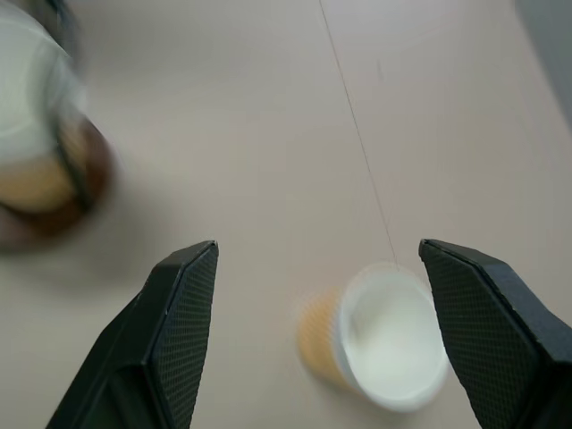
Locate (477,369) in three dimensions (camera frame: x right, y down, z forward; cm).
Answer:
(4.2, 3.3, 7.5)

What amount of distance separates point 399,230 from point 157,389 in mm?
322

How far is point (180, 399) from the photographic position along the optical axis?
0.226ft

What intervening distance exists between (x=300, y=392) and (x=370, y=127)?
27.1 centimetres

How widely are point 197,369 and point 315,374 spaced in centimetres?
20.5

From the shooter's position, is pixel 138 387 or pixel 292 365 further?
pixel 292 365

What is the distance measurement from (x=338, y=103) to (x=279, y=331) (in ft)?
0.79

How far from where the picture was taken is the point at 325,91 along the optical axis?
1.231 feet

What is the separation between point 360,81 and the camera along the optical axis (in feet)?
1.33

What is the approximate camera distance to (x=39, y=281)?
0.704 feet

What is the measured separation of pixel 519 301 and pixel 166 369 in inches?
2.63

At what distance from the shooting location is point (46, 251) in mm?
221

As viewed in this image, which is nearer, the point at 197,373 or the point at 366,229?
the point at 197,373

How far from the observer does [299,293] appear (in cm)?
28.4

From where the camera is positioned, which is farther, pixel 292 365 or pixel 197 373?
pixel 292 365

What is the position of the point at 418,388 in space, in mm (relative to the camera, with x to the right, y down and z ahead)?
(82, 103, 211)

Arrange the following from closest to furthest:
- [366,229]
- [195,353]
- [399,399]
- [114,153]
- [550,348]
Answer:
[550,348]
[195,353]
[399,399]
[114,153]
[366,229]

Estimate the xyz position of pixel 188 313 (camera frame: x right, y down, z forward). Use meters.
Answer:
(-0.020, 0.021, 0.075)

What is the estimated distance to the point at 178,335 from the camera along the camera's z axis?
6.9cm

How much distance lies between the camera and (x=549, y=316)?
6.4 centimetres

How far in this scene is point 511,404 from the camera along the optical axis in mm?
64

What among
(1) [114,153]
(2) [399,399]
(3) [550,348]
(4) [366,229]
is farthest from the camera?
(4) [366,229]
